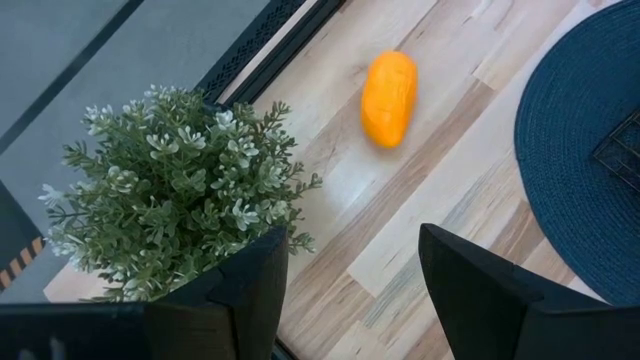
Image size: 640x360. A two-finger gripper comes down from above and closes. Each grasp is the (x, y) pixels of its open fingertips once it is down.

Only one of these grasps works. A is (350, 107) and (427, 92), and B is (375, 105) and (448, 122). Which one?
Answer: A

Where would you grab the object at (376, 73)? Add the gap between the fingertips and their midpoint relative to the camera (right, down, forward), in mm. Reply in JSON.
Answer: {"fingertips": [[354, 99], [422, 110]], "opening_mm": 78, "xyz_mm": [74, -90, 372]}

